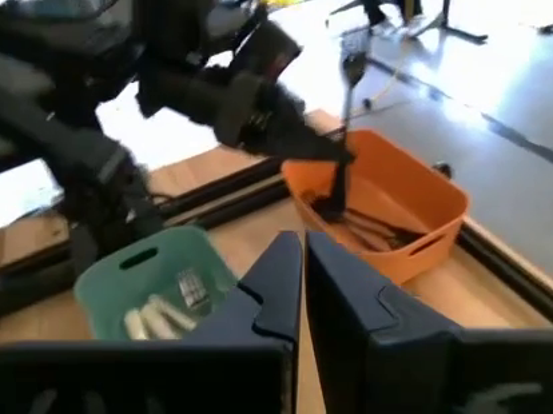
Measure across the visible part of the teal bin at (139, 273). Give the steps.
Actual span ≈ 14.7 cm
Edge pixels: (89, 316), (219, 257)
Span in pixels = sqrt((219 - 89)^2 + (316 - 257)^2) = 143 px
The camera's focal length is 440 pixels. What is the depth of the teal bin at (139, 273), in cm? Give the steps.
Depth = focal length * actual span / span in pixels = 440 * 14.7 / 143 = 45.2 cm
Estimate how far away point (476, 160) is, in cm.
192.5
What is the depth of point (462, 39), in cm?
288.0
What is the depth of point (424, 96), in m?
2.39
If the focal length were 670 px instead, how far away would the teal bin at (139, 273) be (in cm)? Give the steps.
Depth = focal length * actual span / span in pixels = 670 * 14.7 / 143 = 68.9 cm
